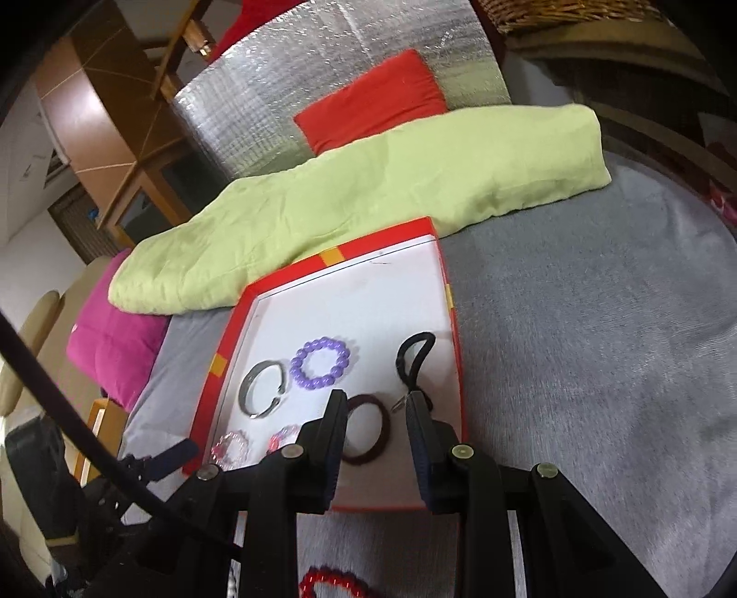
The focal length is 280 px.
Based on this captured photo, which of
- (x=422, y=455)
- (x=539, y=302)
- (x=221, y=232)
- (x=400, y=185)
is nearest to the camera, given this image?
(x=422, y=455)

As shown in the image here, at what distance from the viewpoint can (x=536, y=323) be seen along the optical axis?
18.6 centimetres

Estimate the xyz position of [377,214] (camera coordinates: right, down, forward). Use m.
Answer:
(0.004, -0.127, 0.311)

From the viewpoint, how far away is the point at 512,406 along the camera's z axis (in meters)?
0.158

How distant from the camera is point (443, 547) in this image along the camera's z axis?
11.9 cm

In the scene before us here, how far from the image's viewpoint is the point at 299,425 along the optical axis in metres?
0.213

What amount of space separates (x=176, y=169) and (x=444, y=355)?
1.051 metres

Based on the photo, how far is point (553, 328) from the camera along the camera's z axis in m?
0.177

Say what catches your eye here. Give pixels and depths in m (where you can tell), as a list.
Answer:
- red bead bracelet (332, 579)
- maroon ring (369, 430)
- silver bangle (261, 389)
- purple bead bracelet (320, 362)
- white floor (353, 303): 0.280 m

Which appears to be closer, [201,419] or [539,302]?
[539,302]

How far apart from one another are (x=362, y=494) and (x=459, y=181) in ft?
0.966

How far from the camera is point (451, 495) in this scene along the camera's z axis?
0.226ft

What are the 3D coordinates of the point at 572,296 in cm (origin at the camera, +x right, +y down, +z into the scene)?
(15.8, -2.2, 18.4)

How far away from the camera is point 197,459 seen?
0.740 ft

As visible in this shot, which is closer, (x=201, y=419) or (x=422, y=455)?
(x=422, y=455)

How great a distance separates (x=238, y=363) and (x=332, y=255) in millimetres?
171

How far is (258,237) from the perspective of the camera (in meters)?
0.341

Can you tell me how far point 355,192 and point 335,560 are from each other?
14.67 inches
